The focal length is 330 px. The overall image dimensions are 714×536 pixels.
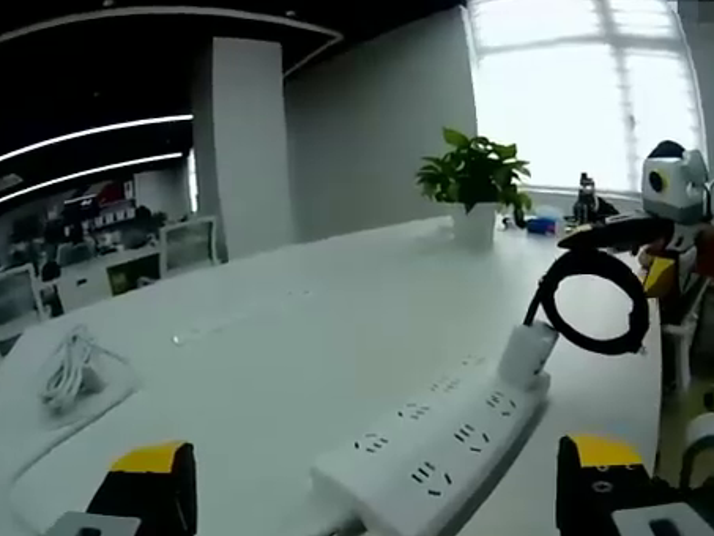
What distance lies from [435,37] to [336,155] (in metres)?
1.553

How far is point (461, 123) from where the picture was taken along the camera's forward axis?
92.64 inches

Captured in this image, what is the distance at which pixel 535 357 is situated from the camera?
23.0cm

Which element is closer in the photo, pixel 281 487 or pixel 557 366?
pixel 281 487

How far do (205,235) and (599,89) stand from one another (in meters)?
2.889

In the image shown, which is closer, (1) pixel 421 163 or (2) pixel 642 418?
(2) pixel 642 418

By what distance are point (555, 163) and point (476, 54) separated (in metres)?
1.074

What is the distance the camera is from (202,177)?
2.961 metres

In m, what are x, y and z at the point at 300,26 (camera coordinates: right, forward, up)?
(-0.553, 2.531, 2.304)

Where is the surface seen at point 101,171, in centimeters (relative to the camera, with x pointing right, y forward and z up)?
(-405.3, 400.1, 161.2)

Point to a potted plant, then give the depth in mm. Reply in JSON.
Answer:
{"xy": [476, 178], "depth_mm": 905}

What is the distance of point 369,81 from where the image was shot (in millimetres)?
2825

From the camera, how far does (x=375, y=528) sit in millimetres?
150

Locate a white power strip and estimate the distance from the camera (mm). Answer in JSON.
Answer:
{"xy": [442, 446], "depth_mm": 191}

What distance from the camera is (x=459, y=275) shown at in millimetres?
655

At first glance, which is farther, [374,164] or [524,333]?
[374,164]

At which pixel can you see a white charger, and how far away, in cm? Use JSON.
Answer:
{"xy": [528, 353], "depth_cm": 23.3}

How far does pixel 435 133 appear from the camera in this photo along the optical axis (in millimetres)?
2512

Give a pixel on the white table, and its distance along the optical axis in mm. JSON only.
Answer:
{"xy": [293, 320], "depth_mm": 499}

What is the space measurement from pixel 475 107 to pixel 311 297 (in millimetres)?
2305

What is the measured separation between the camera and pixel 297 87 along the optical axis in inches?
137.35
